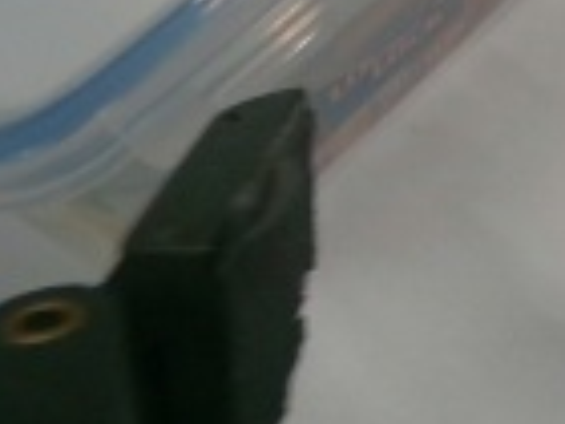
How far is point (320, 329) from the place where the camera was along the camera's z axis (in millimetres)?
159

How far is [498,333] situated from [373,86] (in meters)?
0.05

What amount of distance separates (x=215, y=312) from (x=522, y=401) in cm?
8.9

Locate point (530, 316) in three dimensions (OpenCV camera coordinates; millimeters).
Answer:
(43, 18, 150)

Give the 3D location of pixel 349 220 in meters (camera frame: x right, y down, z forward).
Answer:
(0.013, 0.001, 0.165)

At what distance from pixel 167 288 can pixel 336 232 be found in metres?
0.09

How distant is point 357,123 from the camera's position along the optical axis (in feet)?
0.55

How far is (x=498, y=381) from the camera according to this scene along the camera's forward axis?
14.7 centimetres

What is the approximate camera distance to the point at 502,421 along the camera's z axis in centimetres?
14.5

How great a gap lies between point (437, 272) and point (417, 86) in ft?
0.13

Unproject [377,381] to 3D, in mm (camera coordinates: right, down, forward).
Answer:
(17, 29, 153)

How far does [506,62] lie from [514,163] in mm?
22

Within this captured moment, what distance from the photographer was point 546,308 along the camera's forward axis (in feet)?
0.49

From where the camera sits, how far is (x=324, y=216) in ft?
0.55

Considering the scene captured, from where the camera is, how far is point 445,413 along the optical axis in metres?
0.15

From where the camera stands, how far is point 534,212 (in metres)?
0.16

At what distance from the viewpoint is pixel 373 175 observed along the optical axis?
0.17 metres

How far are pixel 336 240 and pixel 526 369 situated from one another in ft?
0.14
